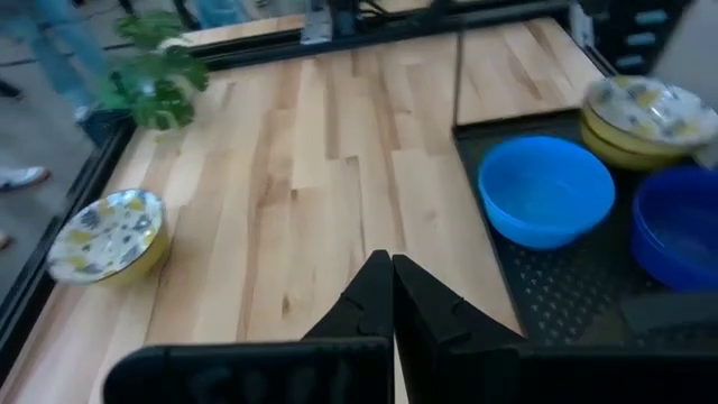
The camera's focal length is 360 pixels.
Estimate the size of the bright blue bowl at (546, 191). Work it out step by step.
Actual size ≈ 12.1 cm
Edges: (486, 209), (607, 170)
Apparent size = √((607 − 486)² + (209 − 170)²) = 127 px
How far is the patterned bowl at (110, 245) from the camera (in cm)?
38.5
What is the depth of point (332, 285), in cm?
36.9
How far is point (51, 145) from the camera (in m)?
2.050
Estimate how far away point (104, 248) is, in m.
0.417
